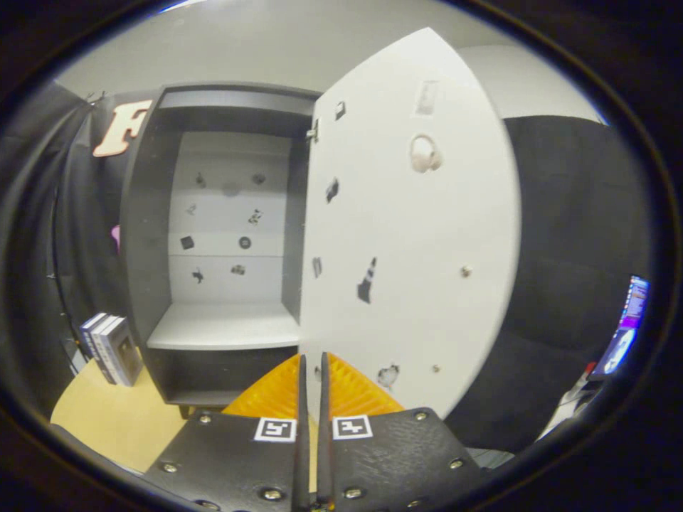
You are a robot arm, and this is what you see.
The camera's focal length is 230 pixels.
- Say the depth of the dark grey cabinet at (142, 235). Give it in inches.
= 13.2
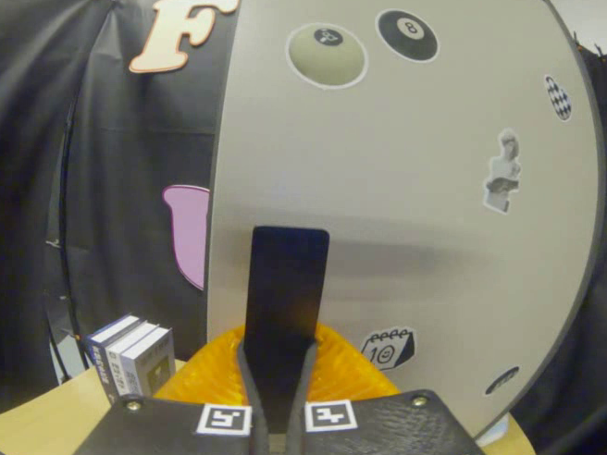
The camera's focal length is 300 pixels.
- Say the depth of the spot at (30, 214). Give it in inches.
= 20.7
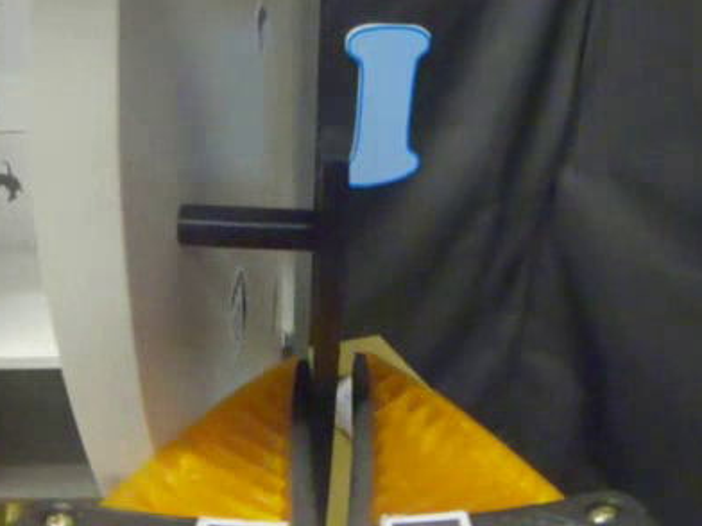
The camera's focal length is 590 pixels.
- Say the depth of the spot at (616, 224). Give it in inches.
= 38.3
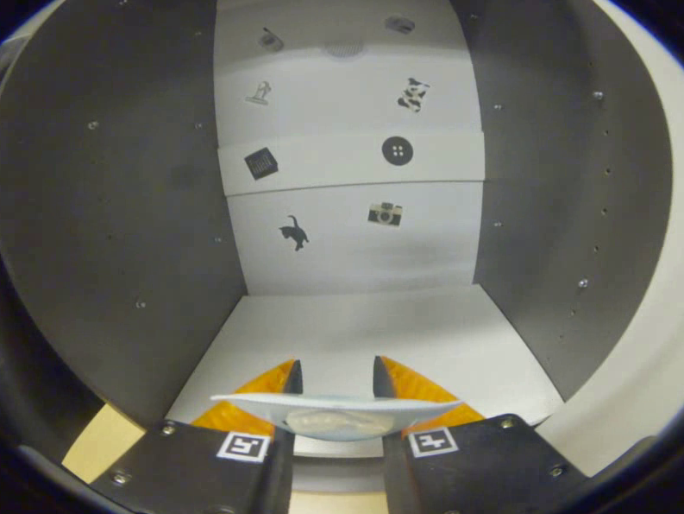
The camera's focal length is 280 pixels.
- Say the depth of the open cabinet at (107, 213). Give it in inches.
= 5.9
